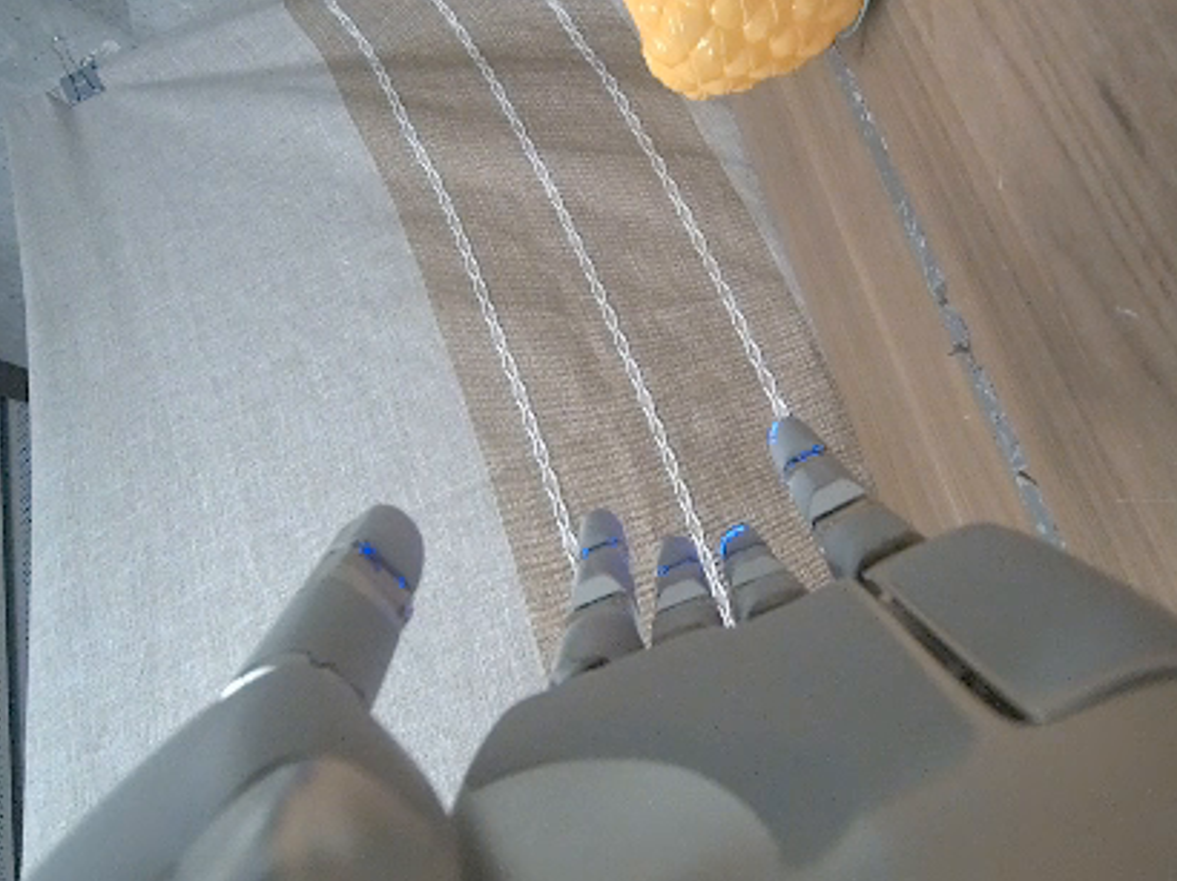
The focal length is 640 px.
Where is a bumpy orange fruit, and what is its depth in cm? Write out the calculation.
Pixel: (742, 7)
Edges: (635, 18), (854, 18)
Apparent size = 854 - 635 = 219 px
Physical size ≈ 8.7 cm
Depth = focal length · physical size / apparent size = 640 · 8.7 / 219 = 25.4 cm
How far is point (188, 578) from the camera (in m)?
0.60
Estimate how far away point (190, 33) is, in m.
0.80
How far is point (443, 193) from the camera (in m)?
0.67
